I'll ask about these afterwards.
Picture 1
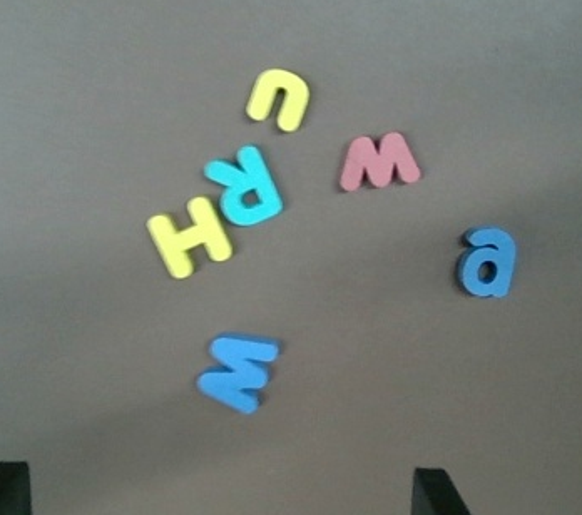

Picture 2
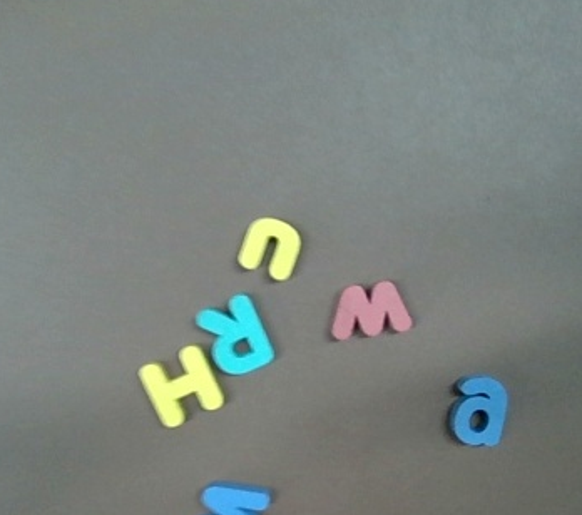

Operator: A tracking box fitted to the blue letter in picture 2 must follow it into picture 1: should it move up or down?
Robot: Up.
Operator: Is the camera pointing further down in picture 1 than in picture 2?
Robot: Yes.
